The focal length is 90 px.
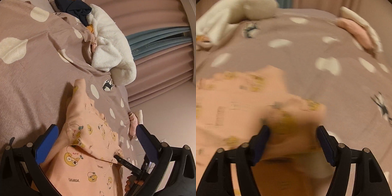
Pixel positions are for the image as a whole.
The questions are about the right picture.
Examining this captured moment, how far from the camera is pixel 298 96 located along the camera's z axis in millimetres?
142

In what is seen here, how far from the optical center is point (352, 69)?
206mm

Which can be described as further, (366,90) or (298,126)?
(366,90)

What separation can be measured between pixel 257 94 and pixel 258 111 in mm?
28

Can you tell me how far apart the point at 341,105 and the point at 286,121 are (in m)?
0.10

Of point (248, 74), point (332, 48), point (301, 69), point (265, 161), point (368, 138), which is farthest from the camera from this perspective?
point (332, 48)

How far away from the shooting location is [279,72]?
0.16m

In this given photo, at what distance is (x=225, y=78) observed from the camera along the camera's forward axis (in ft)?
0.49

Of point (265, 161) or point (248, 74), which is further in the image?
point (248, 74)

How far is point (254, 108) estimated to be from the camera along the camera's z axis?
0.12 metres

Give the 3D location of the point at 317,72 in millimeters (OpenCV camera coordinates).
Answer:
(46, -50, 175)

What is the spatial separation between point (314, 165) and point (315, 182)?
0.081 ft

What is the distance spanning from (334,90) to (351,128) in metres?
0.07

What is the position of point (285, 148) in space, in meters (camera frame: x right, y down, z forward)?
(-0.010, 0.057, 0.095)

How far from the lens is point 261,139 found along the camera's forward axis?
0.269ft

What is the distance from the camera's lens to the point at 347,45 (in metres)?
0.29

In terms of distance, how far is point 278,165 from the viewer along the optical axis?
86 mm

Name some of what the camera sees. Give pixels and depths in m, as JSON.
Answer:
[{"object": "garment", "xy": [233, 105], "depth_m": 0.118}]
